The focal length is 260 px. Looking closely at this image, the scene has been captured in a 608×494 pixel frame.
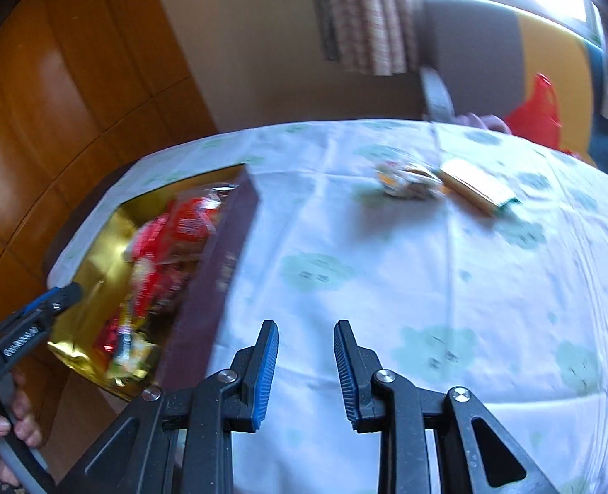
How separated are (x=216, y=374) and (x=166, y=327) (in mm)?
183

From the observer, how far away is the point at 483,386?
12.7 centimetres

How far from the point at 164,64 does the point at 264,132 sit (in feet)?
4.595

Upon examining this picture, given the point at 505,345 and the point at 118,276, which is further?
the point at 118,276

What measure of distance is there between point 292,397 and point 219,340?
0.082 m

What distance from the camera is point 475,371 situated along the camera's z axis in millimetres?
137

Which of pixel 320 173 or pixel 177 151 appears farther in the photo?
pixel 177 151

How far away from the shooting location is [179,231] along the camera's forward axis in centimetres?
24.4

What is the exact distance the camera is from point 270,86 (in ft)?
4.262

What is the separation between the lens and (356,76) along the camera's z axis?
3.539 feet

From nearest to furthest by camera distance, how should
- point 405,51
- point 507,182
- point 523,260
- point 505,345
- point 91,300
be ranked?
point 505,345 < point 523,260 < point 507,182 < point 91,300 < point 405,51

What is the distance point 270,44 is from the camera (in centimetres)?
107.4

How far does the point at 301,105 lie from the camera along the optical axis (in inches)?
52.62

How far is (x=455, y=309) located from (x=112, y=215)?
495 millimetres

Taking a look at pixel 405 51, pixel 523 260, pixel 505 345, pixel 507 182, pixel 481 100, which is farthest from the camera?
pixel 405 51

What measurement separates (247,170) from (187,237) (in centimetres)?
10.5

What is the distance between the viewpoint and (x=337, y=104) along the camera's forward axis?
1249mm

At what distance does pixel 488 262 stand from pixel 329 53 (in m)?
1.274

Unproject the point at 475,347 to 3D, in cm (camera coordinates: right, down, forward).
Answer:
(13.0, 7.4, 14.9)

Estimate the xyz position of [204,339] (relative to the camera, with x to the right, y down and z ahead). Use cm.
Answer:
(-8.2, 7.5, 18.7)

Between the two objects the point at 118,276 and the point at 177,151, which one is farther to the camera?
the point at 177,151

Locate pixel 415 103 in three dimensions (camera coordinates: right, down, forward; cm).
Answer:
(56.3, -74.1, 106.2)

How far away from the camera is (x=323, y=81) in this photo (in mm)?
1167
